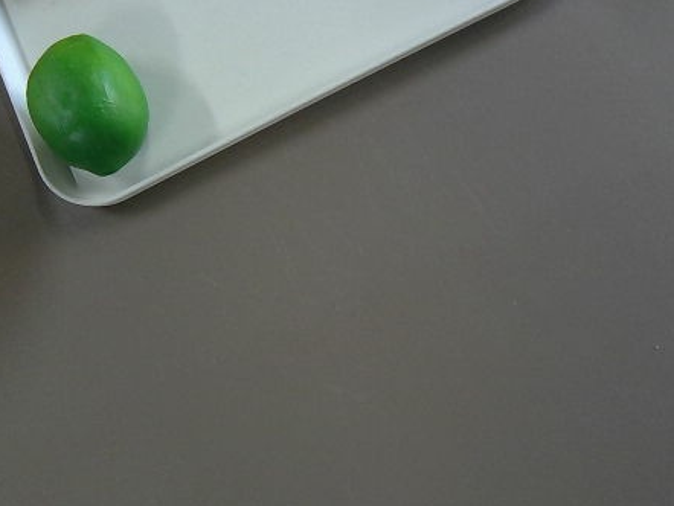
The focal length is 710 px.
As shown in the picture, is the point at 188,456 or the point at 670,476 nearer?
the point at 670,476

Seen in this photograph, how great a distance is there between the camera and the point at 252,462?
1.129 ft

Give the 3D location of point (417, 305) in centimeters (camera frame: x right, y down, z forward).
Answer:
(3.9, 2.6, 34.4)

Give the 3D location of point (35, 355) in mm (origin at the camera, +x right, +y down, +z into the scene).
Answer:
(-154, 53, 369)

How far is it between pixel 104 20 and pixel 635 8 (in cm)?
28.0

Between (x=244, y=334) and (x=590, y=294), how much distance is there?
0.169m

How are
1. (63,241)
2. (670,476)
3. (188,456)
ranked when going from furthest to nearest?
(63,241) → (188,456) → (670,476)

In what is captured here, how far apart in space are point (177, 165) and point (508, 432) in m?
0.209

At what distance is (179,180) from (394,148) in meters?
0.113

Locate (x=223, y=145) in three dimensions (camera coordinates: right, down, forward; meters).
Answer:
(-0.058, -0.055, 0.365)

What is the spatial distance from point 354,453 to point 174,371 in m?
0.098

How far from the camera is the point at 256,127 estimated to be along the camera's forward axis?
362 millimetres

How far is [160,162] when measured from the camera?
0.373 meters

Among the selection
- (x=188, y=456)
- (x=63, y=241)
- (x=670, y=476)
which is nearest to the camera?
(x=670, y=476)

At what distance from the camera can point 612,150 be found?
0.342 metres

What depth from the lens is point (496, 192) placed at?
0.347 m

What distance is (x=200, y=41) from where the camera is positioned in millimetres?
381

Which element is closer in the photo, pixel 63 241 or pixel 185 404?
pixel 185 404

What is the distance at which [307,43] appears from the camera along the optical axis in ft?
1.218

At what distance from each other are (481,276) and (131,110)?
0.188 meters

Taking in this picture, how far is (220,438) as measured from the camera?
0.348 m

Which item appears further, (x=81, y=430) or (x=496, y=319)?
(x=81, y=430)

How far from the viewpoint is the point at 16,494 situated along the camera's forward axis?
35.9cm
